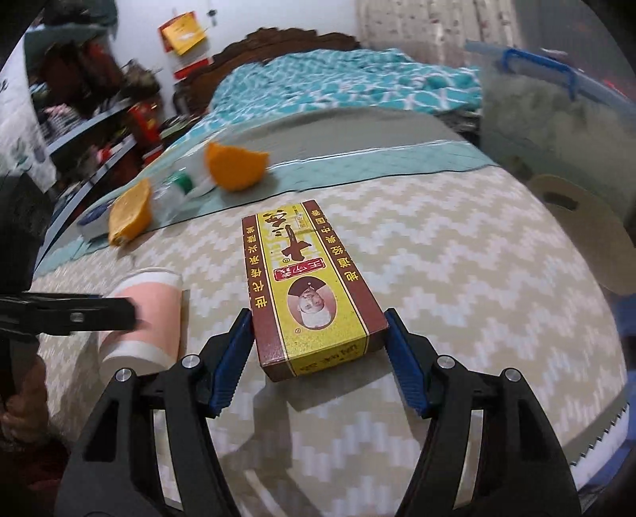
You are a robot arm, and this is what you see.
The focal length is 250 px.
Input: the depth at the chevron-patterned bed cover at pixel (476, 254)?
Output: 155 mm
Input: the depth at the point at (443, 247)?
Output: 166 mm
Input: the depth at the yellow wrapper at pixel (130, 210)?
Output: 248 mm
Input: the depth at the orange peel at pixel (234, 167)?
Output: 243 mm
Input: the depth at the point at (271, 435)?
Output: 101 mm
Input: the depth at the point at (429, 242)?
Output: 172 mm
